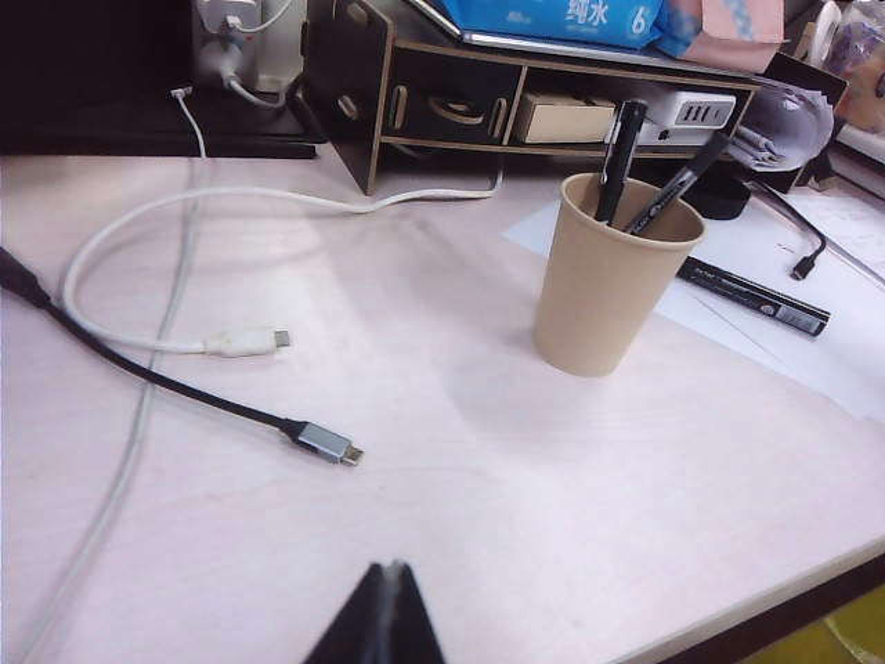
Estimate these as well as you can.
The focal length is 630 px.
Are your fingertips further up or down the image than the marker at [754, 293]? down
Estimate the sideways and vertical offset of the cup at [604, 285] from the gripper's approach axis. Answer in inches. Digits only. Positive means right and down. 3.2, 2.0
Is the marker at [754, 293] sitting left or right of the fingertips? right
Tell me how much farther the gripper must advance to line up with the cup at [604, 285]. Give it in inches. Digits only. 8.6
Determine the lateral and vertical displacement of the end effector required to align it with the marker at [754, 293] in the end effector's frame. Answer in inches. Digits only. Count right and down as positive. 8.7, 4.5
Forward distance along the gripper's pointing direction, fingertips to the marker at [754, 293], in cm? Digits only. 34.6
